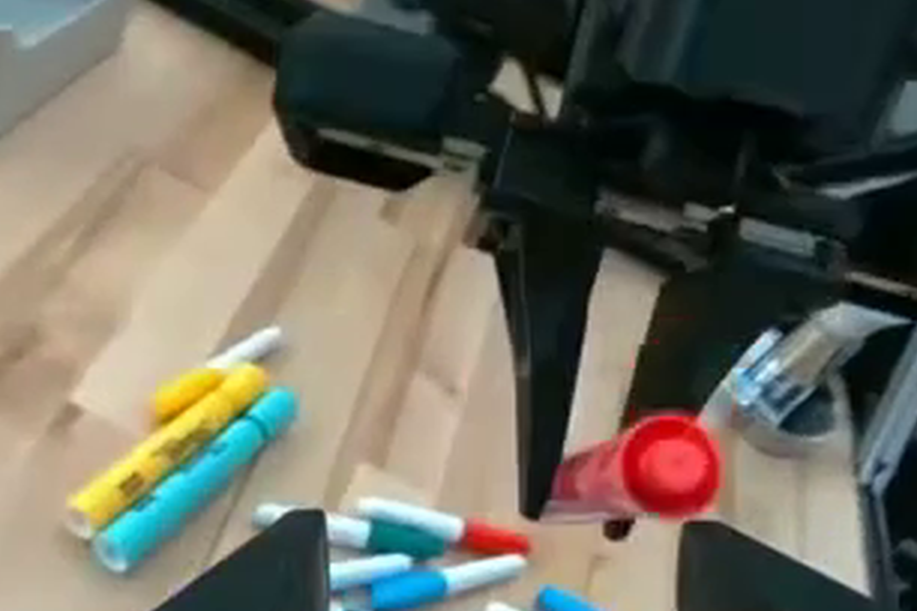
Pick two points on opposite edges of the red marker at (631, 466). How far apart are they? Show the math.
Real size ≈ 1.5 cm
Opposite edges: (630, 427), (633, 517)
Size in pixels = sqrt((633 - 630)^2 + (517 - 427)^2) = 90 px
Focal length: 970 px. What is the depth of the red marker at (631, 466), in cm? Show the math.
Distance from the camera = focal length * real size / size in pixels = 970 * 1.5 / 90 = 16.2 cm
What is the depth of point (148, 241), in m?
0.508
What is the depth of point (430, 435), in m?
0.506
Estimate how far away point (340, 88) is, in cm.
20.7
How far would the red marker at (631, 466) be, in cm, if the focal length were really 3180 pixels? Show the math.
Distance from the camera = focal length * real size / size in pixels = 3180 * 1.5 / 90 = 53.0 cm
